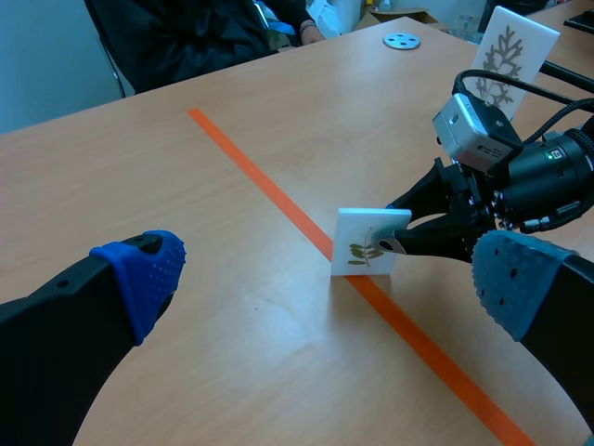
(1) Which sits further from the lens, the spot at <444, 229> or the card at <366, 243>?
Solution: The card at <366, 243>
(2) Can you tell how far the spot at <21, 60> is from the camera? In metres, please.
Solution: Roughly 0.776 m
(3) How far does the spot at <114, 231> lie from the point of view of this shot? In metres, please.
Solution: Roughly 0.391 m
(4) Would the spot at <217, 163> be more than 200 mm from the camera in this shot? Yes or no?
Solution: Yes
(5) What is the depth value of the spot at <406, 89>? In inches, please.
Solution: Roughly 22.6 in
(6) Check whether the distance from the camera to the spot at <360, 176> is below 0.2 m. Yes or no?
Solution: No
